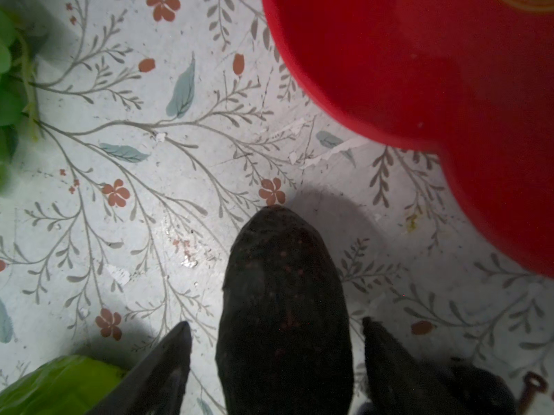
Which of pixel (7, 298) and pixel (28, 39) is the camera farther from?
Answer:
pixel (7, 298)
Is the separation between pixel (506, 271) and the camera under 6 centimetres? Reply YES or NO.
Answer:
NO
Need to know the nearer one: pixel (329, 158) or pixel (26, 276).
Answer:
pixel (329, 158)
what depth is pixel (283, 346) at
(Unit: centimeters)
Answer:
7.3 centimetres
